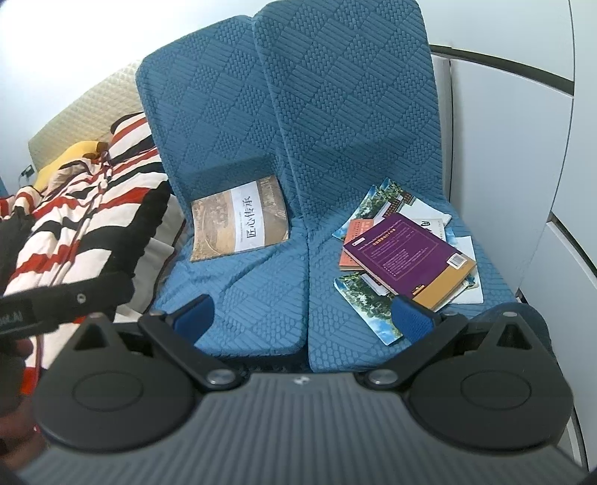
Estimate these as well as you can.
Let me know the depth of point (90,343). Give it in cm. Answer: 6.4
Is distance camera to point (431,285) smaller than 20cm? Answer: nope
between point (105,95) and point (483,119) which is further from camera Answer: point (105,95)
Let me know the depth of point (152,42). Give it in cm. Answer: 117.2
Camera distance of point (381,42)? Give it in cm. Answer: 46.2
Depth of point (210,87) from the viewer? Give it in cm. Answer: 56.9
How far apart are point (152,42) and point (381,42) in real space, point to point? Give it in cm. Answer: 145.9
